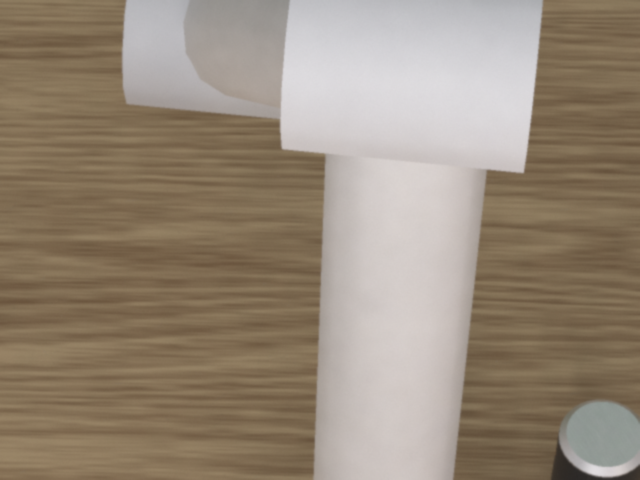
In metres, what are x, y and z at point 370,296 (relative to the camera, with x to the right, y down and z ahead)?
(0.023, 0.025, 1.103)

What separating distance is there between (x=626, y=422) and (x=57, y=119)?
1.681 ft

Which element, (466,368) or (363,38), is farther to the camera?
(466,368)

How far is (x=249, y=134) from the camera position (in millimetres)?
1742

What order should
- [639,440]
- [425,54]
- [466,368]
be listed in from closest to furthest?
1. [425,54]
2. [639,440]
3. [466,368]

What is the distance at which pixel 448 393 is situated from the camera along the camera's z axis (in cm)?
116.9

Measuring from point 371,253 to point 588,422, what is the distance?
0.406m

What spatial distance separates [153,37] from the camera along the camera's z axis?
1.261 m

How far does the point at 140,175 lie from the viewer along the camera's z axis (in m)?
1.720

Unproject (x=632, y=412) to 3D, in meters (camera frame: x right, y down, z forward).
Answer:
(0.186, 0.103, 1.456)

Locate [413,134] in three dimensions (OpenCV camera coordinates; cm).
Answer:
(3.8, -4.3, 100.5)

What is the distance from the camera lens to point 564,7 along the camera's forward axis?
1815mm

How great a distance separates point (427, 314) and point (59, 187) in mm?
649

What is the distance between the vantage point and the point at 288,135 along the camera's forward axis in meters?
1.016

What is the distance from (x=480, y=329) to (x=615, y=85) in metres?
0.237

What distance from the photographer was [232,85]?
121.0 centimetres

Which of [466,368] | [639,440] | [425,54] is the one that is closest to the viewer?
[425,54]

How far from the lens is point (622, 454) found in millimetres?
1437

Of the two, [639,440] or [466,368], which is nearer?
[639,440]

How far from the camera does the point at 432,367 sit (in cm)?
114.3

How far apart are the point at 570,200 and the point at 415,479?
0.542 meters

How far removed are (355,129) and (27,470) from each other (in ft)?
2.097

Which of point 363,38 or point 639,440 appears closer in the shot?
point 363,38
